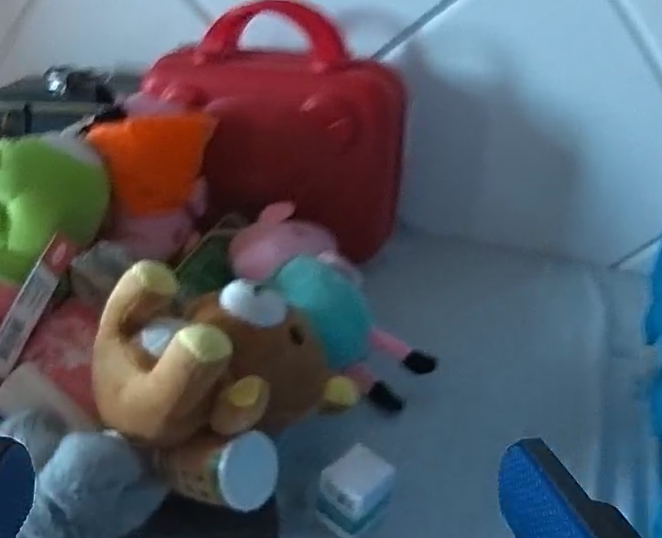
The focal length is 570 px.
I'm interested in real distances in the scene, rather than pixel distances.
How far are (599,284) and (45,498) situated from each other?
25.64 inches

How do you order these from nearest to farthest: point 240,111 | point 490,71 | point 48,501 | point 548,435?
point 48,501, point 548,435, point 240,111, point 490,71

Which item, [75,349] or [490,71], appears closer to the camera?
[75,349]

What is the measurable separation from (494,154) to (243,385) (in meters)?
0.486

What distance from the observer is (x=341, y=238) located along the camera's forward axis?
1.987 feet

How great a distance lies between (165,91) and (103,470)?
1.350ft

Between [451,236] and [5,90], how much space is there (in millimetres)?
658

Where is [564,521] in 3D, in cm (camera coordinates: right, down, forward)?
(4.1, 4.3, 8.5)

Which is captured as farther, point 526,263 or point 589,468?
point 526,263

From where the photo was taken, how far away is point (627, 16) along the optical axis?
551 millimetres

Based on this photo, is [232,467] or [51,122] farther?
[51,122]

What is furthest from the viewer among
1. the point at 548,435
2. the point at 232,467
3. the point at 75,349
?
the point at 548,435

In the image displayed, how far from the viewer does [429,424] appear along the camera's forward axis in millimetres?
454

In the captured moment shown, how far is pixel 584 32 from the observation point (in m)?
0.575

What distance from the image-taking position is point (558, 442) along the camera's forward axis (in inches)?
17.34

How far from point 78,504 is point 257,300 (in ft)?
0.575

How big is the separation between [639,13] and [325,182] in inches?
16.95

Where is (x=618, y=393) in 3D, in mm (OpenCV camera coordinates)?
(284, 119, 494)

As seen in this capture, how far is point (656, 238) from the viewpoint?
2.190 ft

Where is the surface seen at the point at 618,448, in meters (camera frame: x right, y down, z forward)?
(0.255, 0.154, 0.433)

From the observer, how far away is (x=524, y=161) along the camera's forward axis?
668 mm

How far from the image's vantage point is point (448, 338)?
555mm

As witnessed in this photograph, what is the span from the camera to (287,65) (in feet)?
1.852
